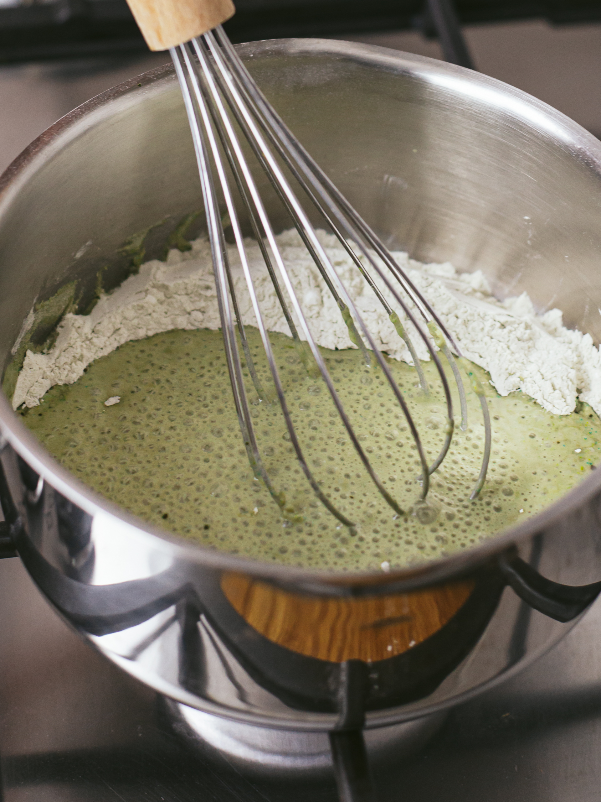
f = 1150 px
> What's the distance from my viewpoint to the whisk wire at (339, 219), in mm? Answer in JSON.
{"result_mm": 293}
